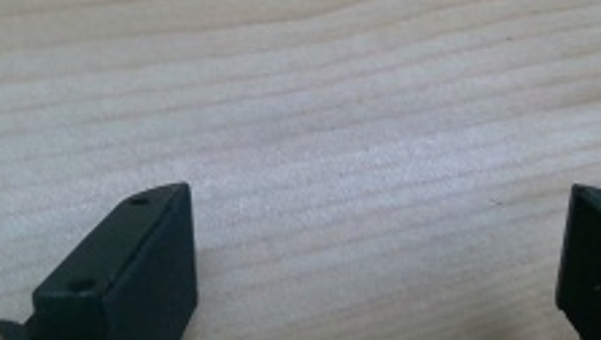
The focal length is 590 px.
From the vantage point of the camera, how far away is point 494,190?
12.2cm

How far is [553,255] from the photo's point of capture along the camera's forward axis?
11.7 centimetres

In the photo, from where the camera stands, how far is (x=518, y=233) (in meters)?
0.118

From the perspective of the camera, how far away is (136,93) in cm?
12.2

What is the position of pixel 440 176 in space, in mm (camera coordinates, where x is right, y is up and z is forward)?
(29, -1, 122)

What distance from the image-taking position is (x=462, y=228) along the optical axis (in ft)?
0.384

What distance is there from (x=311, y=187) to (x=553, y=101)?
2.43 inches

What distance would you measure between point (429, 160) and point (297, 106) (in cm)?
3.0

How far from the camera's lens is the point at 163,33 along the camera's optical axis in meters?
0.129

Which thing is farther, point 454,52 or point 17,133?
point 454,52

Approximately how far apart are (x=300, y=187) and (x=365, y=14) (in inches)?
1.86

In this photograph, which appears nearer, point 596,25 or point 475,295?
point 475,295

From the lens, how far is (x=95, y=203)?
11.1 cm

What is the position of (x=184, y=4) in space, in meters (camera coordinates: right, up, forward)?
(-0.026, 0.037, 0.133)

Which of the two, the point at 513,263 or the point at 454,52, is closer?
the point at 513,263

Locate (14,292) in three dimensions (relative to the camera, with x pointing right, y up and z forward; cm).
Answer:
(-5.0, -2.1, 10.3)

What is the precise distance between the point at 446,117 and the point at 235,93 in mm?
46

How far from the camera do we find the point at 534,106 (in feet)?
0.433

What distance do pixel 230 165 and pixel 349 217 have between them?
26mm

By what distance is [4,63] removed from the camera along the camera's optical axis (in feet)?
0.400

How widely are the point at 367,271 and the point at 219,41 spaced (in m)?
0.059
